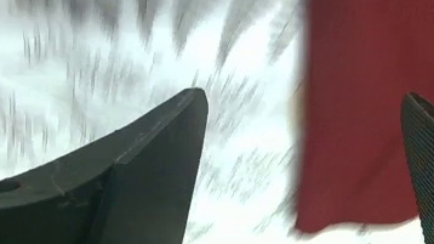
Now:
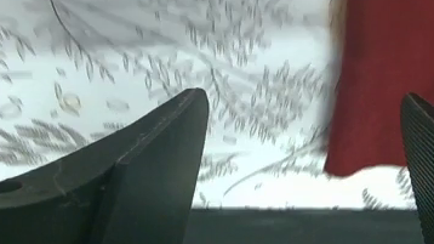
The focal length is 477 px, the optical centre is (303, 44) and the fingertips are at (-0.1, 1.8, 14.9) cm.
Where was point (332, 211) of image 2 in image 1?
out of view
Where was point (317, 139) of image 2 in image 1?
[288, 203]
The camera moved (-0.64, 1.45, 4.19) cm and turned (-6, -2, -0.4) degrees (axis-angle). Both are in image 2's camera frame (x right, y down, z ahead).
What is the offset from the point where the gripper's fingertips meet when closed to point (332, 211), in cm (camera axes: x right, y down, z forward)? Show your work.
Match in image 1: out of view, so can't triangulate
Depth by eye ≈ 24.0 cm
Right of the camera = (x − centre x) × depth / focal length = (332 − 303) × 24.0 / 477 = 1.5 cm
Down from the camera = (y − centre y) × depth / focal length = (211 − 44) × 24.0 / 477 = 8.4 cm
Offset = (right, down, depth) − fingertips = (1.5, 8.4, 24.0) − (-0.1, 1.8, 14.9) = (1.6, 6.6, 9.1) cm
Between the fingers? no
